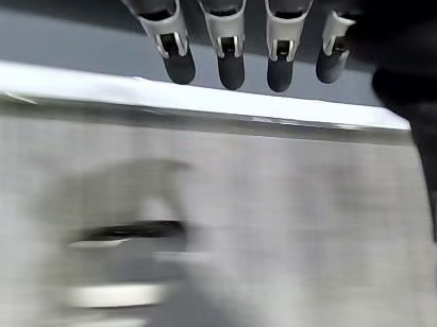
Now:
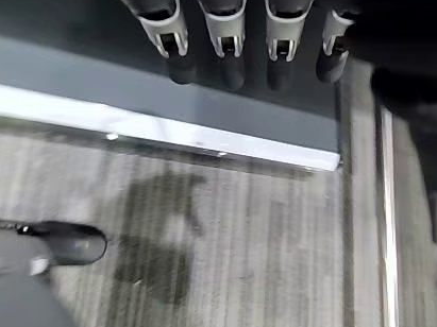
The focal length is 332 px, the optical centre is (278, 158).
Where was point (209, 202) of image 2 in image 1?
[360, 167]
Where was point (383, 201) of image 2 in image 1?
out of view
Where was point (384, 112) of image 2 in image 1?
out of view
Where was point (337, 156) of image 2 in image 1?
out of view
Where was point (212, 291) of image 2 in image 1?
[372, 239]
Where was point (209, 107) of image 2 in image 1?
hidden
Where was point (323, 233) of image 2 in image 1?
out of view
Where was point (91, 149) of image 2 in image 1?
[275, 130]
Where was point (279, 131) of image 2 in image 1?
hidden
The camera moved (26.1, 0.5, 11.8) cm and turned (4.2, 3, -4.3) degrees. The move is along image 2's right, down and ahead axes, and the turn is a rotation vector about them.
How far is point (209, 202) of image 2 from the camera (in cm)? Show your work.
Same point in image 1: (360, 167)
Lens distortion: small
Without the rotation = (360, 167) rotated by (-4.2, -3, 4.3) degrees = (340, 197)
Parallax in x = 340 - 209 = 131 px
Pixels from centre = 340 - 278 = 62 px
Depth = (focal length * move right - pixels from centre * move ahead) / parallax = (332 * 26.1 - 62 * 11.8) / 131 = (8665.2 - 731.6) / 131 = 7933.6 / 131 = 60.6 cm
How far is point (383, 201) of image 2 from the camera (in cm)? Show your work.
Same point in image 1: out of view, so can't triangulate
Depth ~ 59.7 cm
